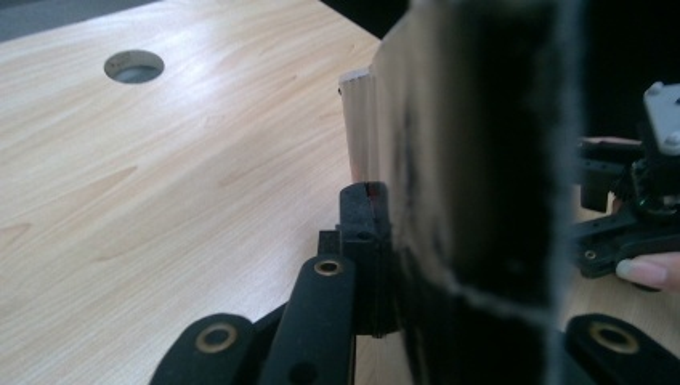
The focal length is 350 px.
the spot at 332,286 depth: 6.8 centimetres
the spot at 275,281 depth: 23.3 centimetres
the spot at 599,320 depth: 6.0 centimetres
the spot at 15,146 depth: 25.0 centimetres
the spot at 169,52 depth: 34.1 centimetres
